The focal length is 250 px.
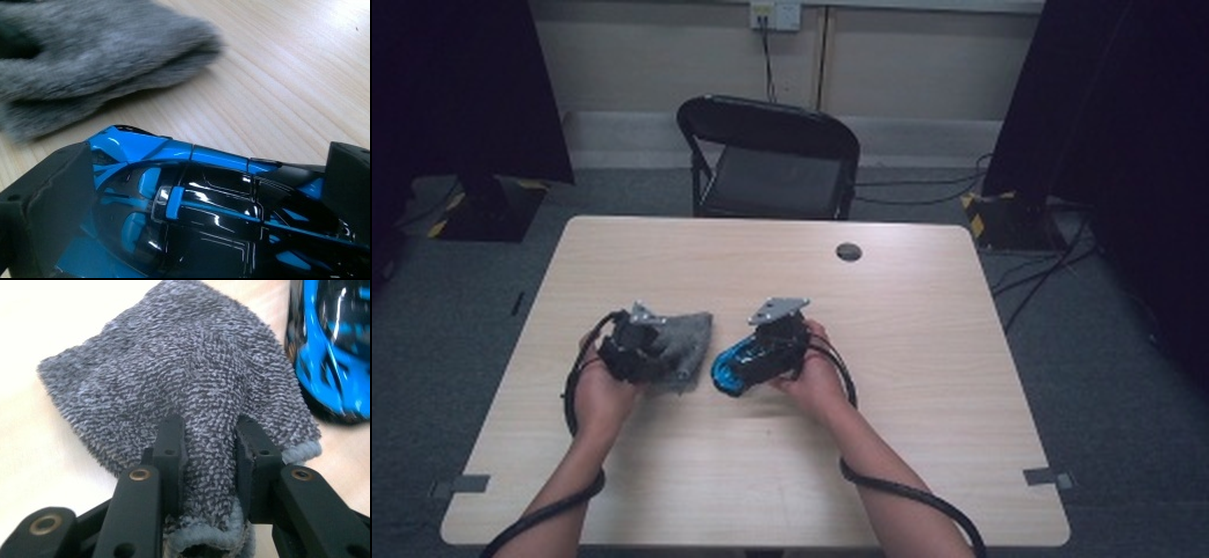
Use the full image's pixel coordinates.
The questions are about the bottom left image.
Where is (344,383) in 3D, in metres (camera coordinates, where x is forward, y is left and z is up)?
(0.131, -0.083, 0.018)

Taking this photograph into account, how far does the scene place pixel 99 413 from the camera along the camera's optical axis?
0.093m

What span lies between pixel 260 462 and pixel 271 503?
15 millimetres

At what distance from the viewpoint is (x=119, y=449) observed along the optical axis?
91 mm

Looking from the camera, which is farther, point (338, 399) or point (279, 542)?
point (338, 399)

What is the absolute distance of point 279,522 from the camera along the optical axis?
0.071 metres

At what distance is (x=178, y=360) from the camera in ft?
0.289

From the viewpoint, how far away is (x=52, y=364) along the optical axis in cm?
11.7

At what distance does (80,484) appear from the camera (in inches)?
5.20

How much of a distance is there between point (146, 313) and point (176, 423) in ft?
0.150

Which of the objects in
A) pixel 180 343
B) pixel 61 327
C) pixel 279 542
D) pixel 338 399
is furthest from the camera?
pixel 61 327

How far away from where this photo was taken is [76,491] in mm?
131

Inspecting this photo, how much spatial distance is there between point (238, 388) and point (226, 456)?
0.024m

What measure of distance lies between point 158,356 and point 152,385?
0.010m

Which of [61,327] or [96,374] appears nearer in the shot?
[96,374]

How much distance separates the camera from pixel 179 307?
9.5cm

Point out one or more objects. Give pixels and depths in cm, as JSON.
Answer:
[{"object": "cloth", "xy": [180, 367], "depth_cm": 8.7}]

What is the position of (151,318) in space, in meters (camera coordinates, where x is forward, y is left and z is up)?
(0.095, 0.013, 0.038)
